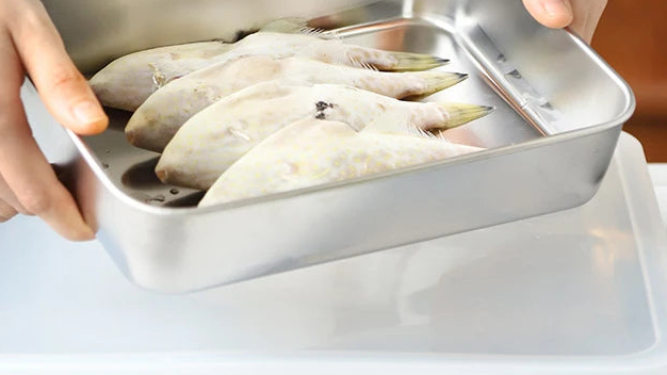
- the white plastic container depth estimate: 32.3 in.
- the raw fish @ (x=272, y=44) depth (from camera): 35.4 in.
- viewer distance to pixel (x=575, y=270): 34.2 in.
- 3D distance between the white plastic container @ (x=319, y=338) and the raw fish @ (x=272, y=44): 6.0 in.
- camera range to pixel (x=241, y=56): 34.8 in.
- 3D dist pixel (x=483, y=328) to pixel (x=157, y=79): 7.5 in.
